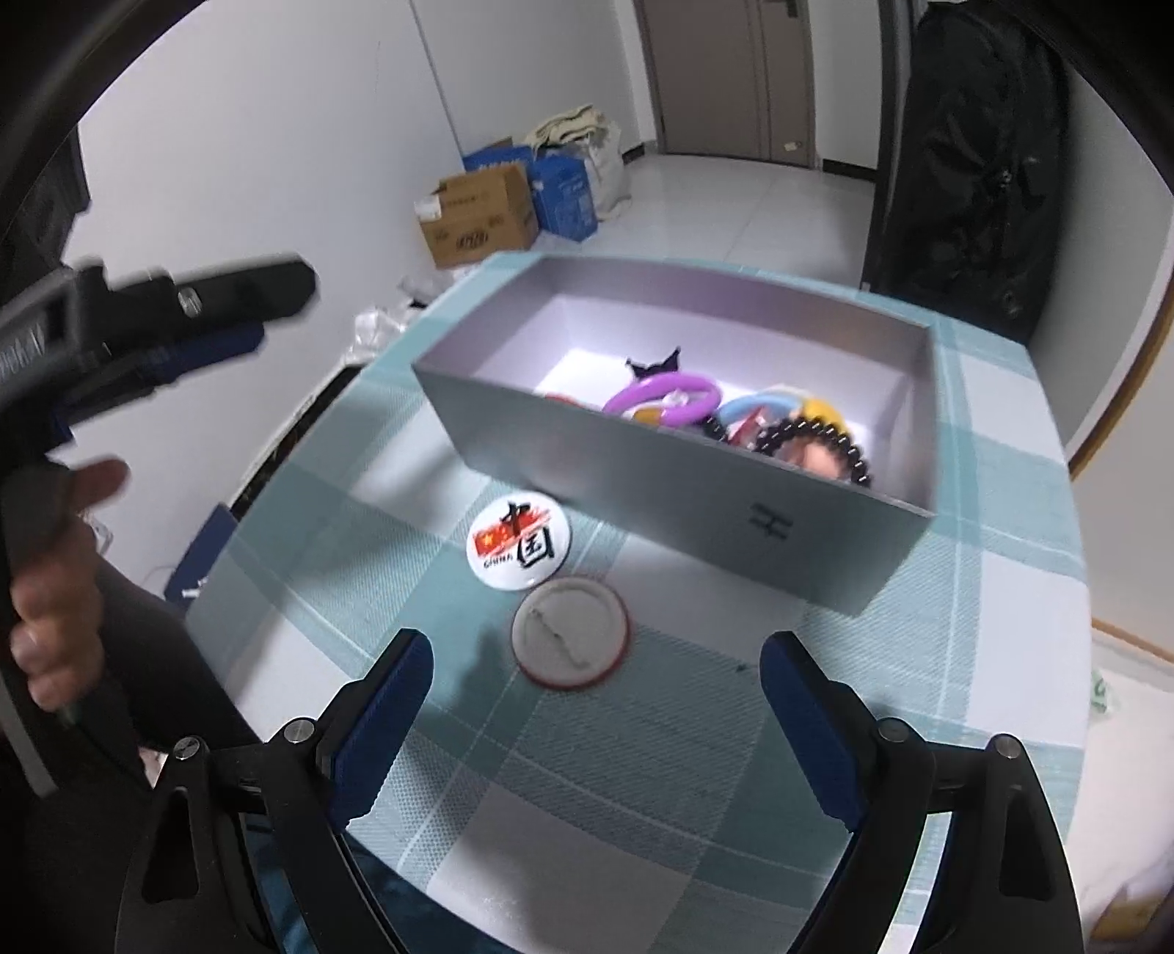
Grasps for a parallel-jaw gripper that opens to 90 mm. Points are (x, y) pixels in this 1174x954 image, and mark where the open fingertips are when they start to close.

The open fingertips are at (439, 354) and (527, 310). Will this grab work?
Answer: No

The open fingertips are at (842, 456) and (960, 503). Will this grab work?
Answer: Yes

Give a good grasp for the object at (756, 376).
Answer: [[850, 443], [957, 485]]

